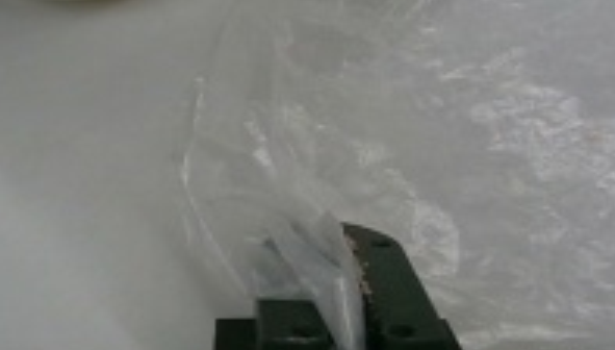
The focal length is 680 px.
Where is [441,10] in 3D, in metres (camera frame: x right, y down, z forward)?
(0.028, -0.035, 0.150)

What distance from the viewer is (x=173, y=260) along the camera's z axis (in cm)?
11.0

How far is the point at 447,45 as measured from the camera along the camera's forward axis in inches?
5.60

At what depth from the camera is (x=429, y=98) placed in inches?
5.10

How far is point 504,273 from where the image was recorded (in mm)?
102

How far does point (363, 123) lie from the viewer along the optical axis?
12.3 centimetres

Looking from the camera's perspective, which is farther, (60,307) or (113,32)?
(113,32)

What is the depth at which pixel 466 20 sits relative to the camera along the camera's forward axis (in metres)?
0.149

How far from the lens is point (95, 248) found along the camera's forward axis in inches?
4.66

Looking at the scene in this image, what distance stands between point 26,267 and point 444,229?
72 millimetres

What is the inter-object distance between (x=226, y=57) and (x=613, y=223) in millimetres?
73

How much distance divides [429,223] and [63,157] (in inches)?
2.74

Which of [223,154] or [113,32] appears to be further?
[113,32]

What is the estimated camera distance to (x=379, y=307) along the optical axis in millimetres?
79

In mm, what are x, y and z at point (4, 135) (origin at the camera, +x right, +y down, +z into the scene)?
(-59, -8, 130)

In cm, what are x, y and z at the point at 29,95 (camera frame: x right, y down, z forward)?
(-5.7, -1.6, 13.5)

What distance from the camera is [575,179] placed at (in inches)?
4.57

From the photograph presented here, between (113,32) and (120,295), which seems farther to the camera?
(113,32)

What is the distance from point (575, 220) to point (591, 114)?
2.8 cm

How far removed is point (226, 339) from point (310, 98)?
56 mm

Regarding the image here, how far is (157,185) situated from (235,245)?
3.1cm
